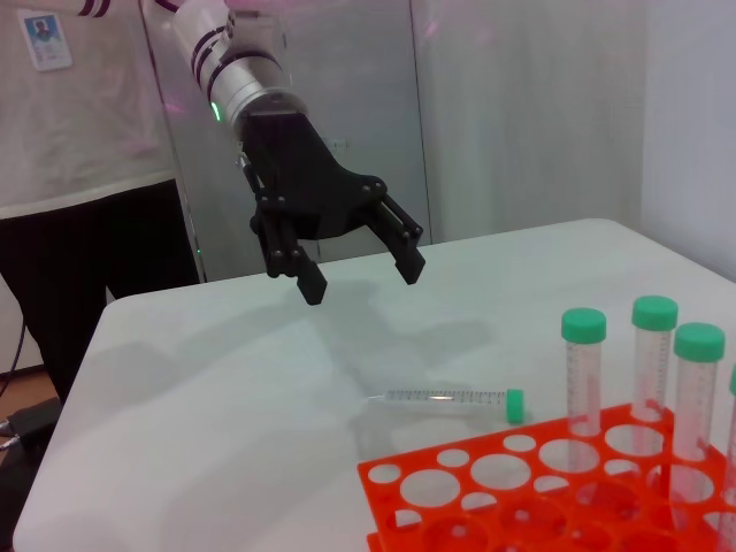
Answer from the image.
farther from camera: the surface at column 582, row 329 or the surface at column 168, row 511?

The surface at column 168, row 511

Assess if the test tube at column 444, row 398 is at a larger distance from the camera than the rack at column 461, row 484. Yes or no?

Yes

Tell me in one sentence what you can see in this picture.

A robot arm with a black gripper reaches over a white table where a capped clear tube lies near a red rack holding more tubes, while a person stands in the background.

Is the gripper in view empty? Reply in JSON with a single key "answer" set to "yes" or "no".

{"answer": "yes"}

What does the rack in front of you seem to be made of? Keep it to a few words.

Rigid plastic

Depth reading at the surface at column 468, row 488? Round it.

35 cm

